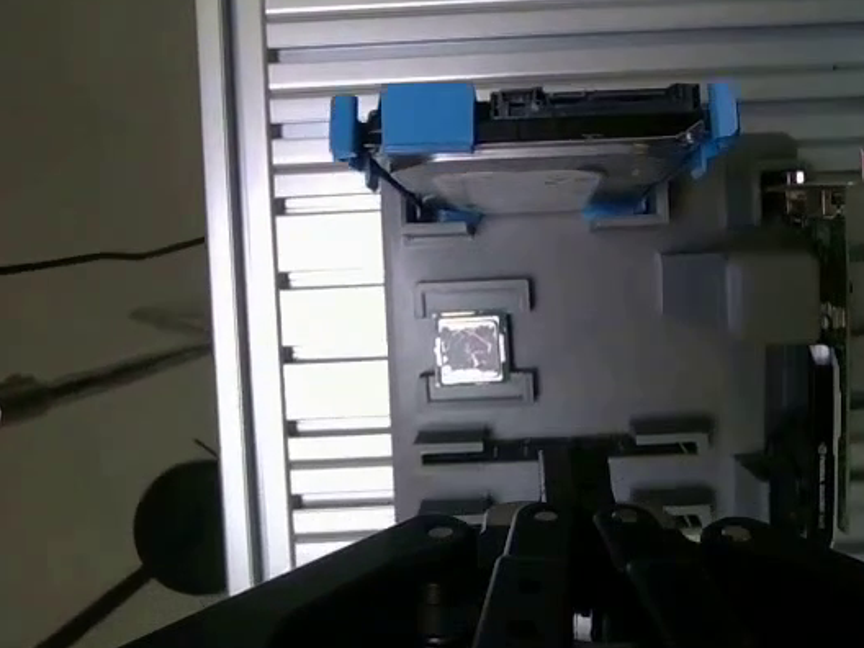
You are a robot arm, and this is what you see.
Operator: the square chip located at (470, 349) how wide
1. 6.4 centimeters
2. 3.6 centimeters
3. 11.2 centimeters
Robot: 2.
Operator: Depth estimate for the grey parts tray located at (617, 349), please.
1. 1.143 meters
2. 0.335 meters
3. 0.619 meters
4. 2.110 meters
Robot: 2.
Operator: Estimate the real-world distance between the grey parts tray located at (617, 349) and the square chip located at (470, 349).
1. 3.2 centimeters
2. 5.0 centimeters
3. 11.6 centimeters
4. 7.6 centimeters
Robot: 4.
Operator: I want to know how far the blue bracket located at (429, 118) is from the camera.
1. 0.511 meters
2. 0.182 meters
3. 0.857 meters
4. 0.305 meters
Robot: 2.
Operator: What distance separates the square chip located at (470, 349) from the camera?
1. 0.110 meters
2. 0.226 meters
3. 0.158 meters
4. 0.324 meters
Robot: 4.
